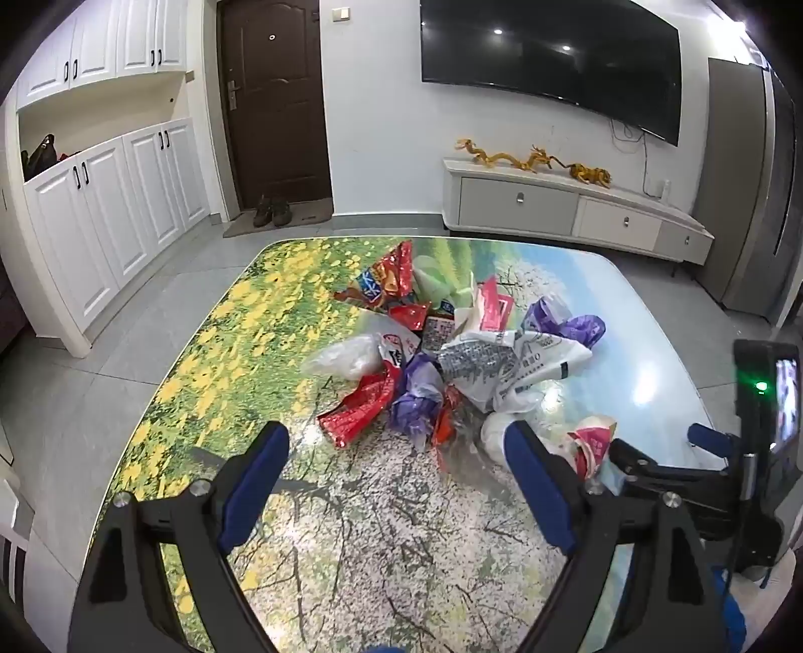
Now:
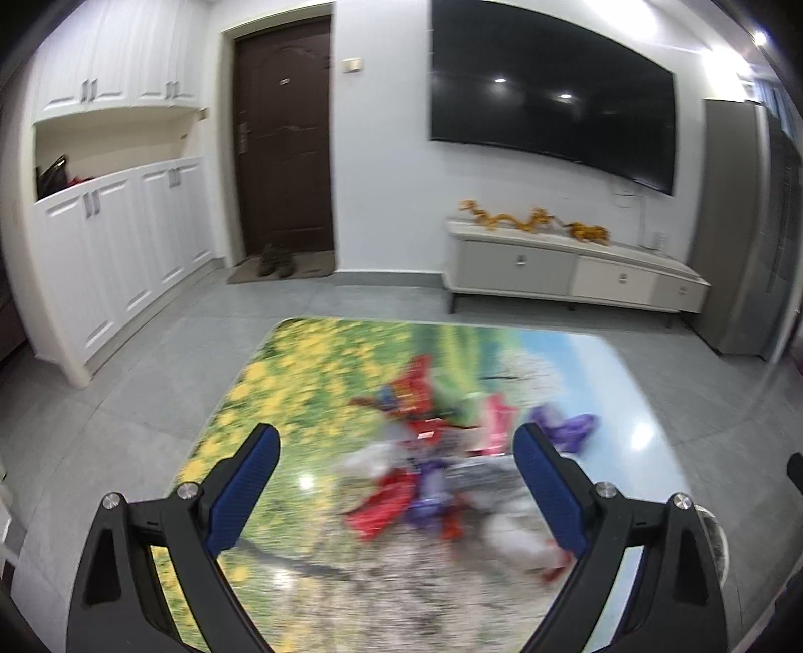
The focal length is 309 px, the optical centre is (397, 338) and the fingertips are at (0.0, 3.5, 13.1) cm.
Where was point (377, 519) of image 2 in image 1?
[355, 420]
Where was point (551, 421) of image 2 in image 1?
[553, 316]
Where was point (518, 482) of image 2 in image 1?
[521, 368]
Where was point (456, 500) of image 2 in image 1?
[448, 391]
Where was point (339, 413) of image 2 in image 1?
[321, 318]
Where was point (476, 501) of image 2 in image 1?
[471, 393]
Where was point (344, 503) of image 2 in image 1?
[320, 406]
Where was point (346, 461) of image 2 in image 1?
[323, 357]
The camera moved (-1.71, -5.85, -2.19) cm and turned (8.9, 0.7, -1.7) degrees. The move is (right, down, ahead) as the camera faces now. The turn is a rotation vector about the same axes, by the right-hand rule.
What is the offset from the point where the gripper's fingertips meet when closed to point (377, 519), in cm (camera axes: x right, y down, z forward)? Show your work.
In image 1: (355, 420)
Lens distortion: too large to triangulate
Depth ≈ 21.3 cm
Right of the camera ≈ -1.5 cm
Down from the camera ≈ 14.3 cm
Offset = (right, down, depth) − fingertips = (-1.5, 14.3, 21.3) − (0.0, 3.5, 13.1) = (-1.5, 10.8, 8.2) cm
Between the fingers? no
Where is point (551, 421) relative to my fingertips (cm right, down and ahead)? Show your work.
In image 1: (553, 316)
Lens distortion: too large to triangulate
Depth ≈ 26.6 cm
Right of the camera ≈ 15.0 cm
Down from the camera ≈ 8.0 cm
Offset = (right, down, depth) − fingertips = (15.0, 8.0, 26.6) − (0.0, 3.5, 13.1) = (15.0, 4.5, 13.5) cm
Between the fingers? no
